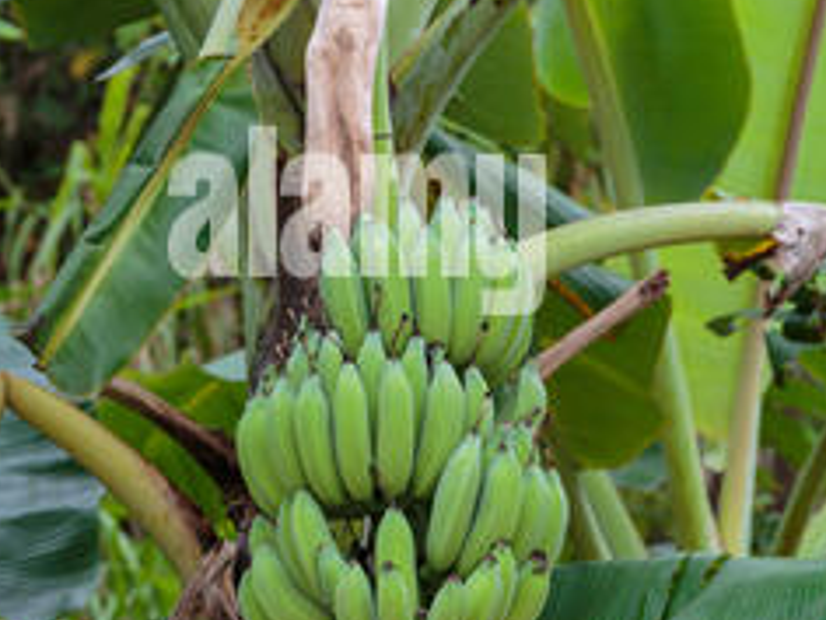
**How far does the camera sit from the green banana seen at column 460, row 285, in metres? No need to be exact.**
The z-distance from the camera to the green banana seen at column 460, row 285 is 2.00 metres.

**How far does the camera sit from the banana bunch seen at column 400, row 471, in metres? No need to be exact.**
The z-distance from the camera to the banana bunch seen at column 400, row 471 is 1.95 metres.

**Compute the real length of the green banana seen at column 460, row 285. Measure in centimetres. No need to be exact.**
Measured end to end, the green banana seen at column 460, row 285 is approximately 13 centimetres.

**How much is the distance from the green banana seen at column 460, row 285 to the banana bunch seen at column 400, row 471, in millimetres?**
Going straight from the green banana seen at column 460, row 285 to the banana bunch seen at column 400, row 471 covers 164 millimetres.

